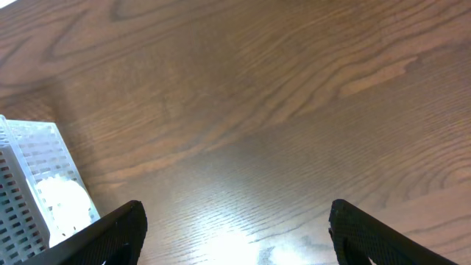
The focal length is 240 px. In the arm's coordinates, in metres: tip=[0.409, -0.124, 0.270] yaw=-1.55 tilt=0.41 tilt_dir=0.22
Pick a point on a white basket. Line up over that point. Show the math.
White basket: at (40, 175)
Where the gripper would land: (250, 149)
Gap right in the image: about -0.290 m
Gap up in the image: about -0.034 m
Image right, in the arm's axes = (cos(yaw), sin(yaw)) = (cos(-1.55), sin(-1.55)) = (0.021, -1.000)
Image up, in the arm's axes = (-sin(yaw), cos(yaw)) = (1.000, 0.021)
Move = gap right * image right + gap up * image up = -0.290 * (0.021, -1.000) + (-0.034) * (1.000, 0.021) = (-0.040, 0.289) m
Target = tip + move = (0.409, -0.124) + (-0.040, 0.289) = (0.369, 0.165) m
Length of the move = sqrt((-0.040)^2 + 0.289^2) = 0.292 m
Already lined up (within 0.02 m)? 0.292 >= 0.02, so no
